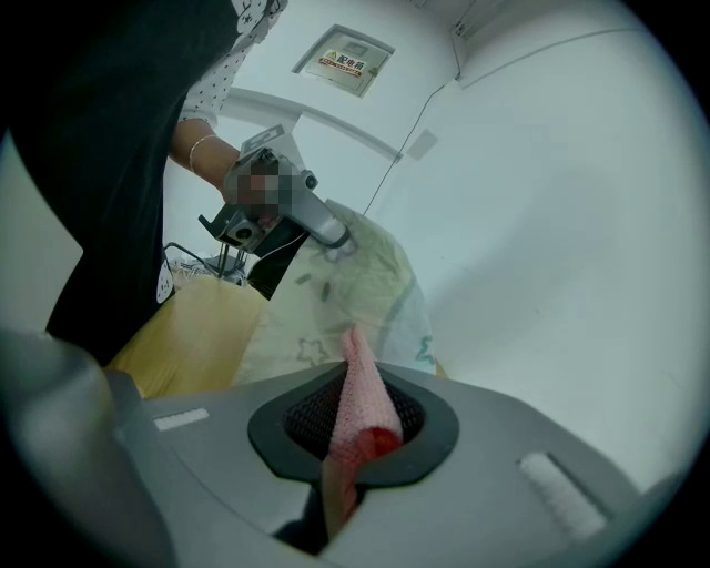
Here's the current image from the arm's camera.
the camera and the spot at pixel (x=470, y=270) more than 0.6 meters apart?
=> Nope
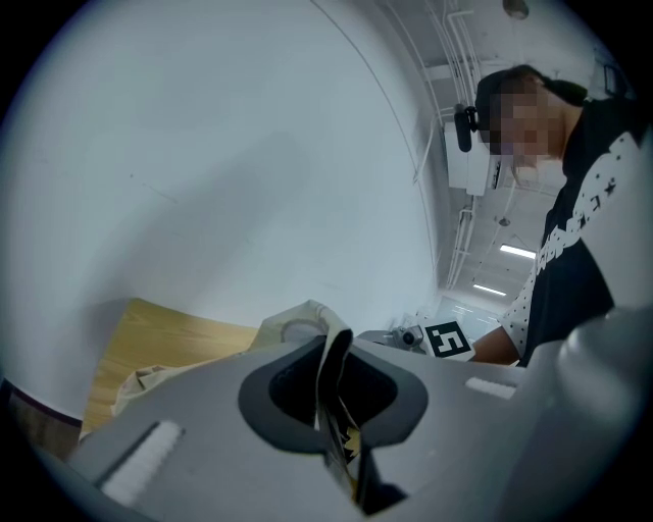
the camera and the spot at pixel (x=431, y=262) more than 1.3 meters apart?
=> Yep
